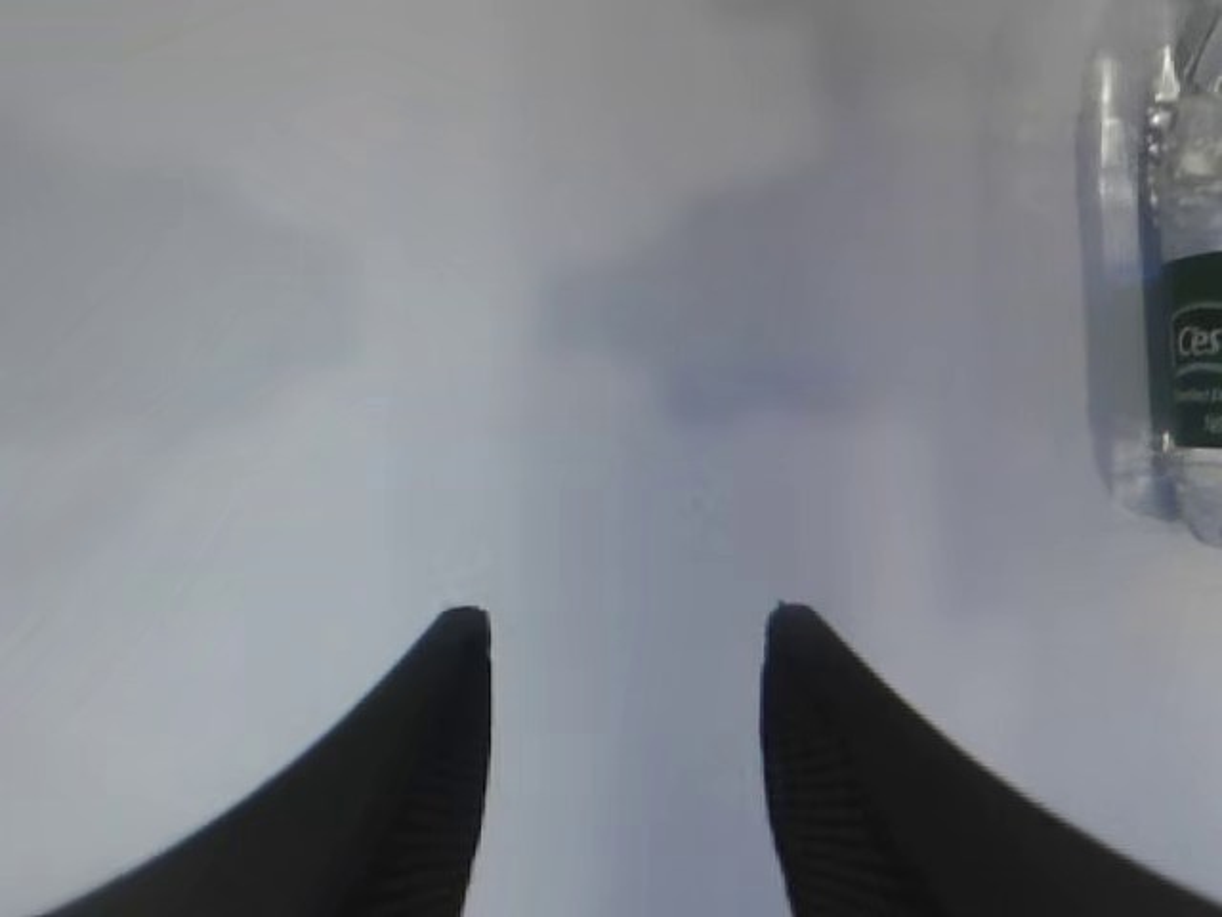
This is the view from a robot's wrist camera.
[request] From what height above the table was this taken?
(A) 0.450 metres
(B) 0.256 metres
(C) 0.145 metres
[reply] (B) 0.256 metres
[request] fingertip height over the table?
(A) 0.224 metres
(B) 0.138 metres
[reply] (B) 0.138 metres
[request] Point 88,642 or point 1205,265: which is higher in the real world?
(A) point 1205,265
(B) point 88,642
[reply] (A) point 1205,265
